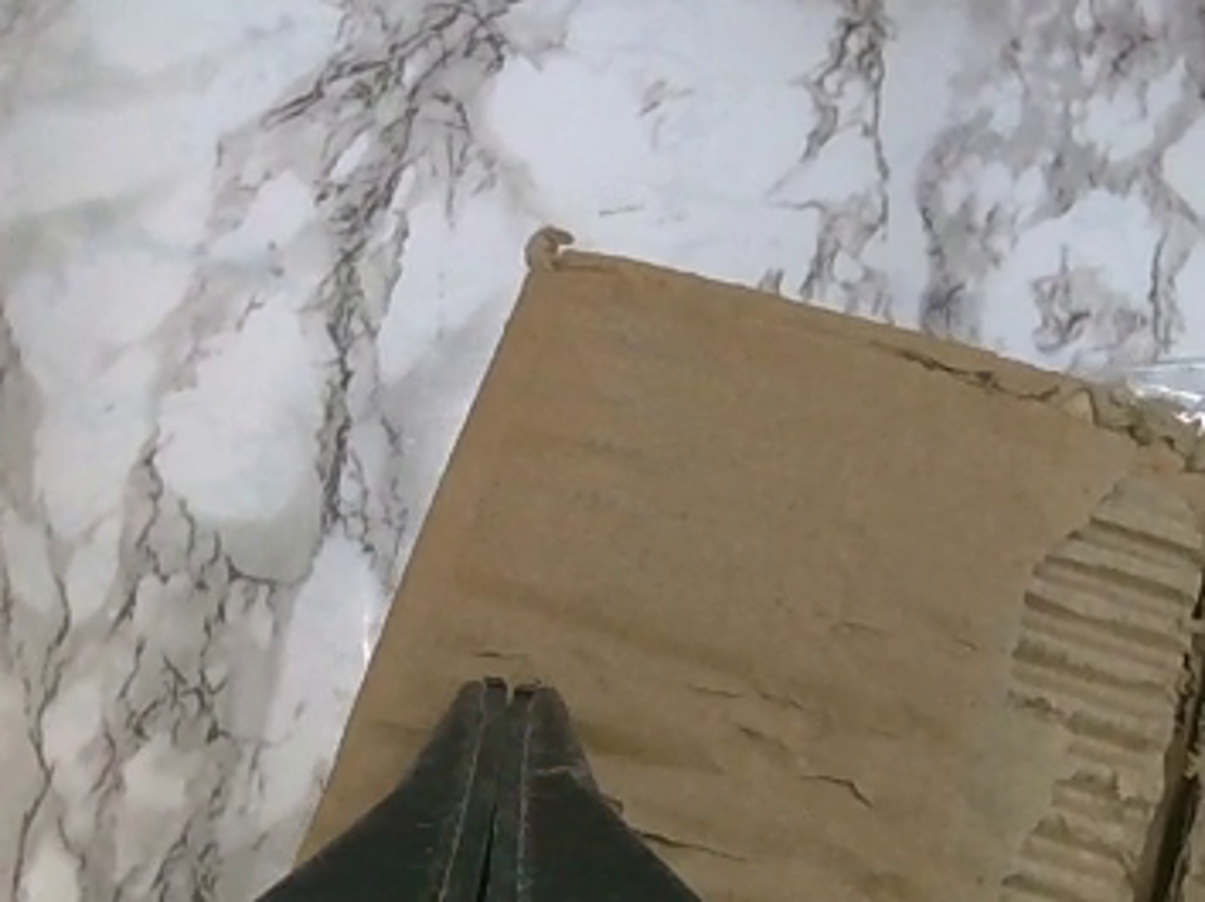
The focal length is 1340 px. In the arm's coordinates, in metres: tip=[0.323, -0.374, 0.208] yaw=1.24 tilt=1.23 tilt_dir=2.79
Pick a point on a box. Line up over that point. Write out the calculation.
Box: pixel (961, 655)
Going straight down, the gripper lands at: (502, 899)
Offset right in the picture: about 0.051 m
Offset up in the picture: about 0.008 m
Picture right, in the arm's axes = (cos(yaw), sin(yaw)) = (cos(1.24), sin(1.24)) = (0.325, 0.946)
Picture up, in the arm's axes = (-sin(yaw), cos(yaw)) = (-0.946, 0.325)
Move = offset right * picture right + offset up * picture up = 0.051 * (0.325, 0.946) + 0.008 * (-0.946, 0.325) = (0.009, 0.051) m
Target = tip + move = (0.323, -0.374) + (0.009, 0.051) = (0.332, -0.323) m
Distance to move = sqrt(0.009^2 + 0.051^2) = 0.052 m
Lined up to begin with (within 0.02 m)? 0.052 >= 0.02, so no
